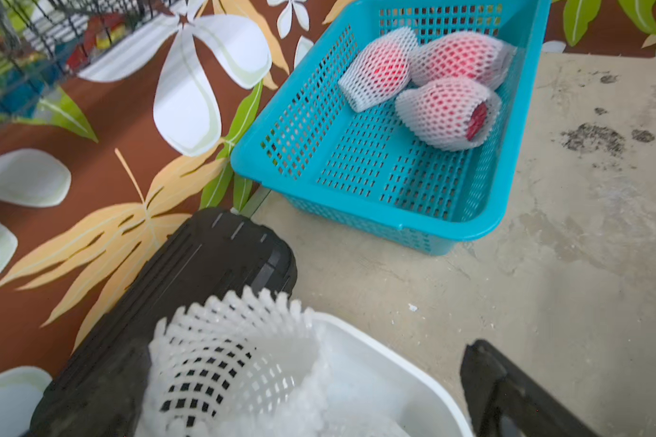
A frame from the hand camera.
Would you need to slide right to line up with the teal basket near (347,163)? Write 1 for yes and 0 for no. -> 1
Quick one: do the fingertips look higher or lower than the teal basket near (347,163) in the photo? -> Lower.
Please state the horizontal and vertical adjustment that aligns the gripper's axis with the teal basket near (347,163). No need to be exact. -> 5 centimeters to the right / 9 centimeters down.
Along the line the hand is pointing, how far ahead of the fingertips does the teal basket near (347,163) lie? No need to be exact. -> 33 centimeters.
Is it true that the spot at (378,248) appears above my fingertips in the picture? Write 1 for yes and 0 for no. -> 1.
